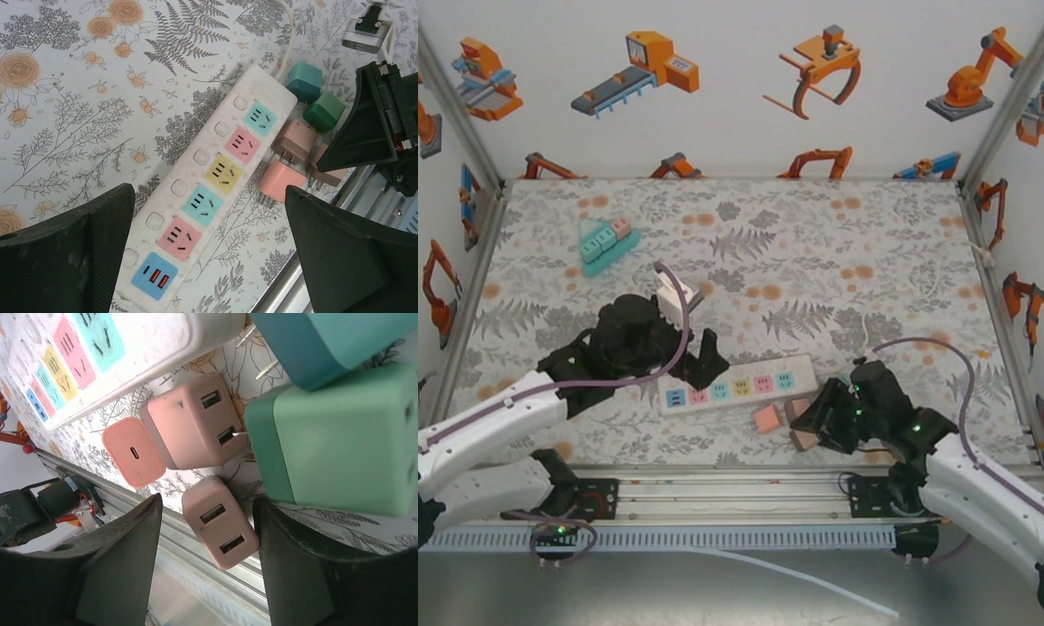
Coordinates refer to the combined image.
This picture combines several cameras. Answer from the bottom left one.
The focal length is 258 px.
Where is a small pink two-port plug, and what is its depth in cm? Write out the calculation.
Location: (220, 523)
Opposite edges: (194, 485), (243, 559)
Apparent size = sqrt((243 - 194)**2 + (559 - 485)**2) = 89 px
Actual size ~ 4.8 cm
Distance from the camera = focal length * actual size / apparent size = 258 * 4.8 / 89 = 13.9 cm
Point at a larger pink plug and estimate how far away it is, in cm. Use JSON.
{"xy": [193, 421], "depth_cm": 11.0}
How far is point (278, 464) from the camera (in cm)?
8.8
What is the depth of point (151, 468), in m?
0.162
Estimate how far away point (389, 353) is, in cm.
7.3
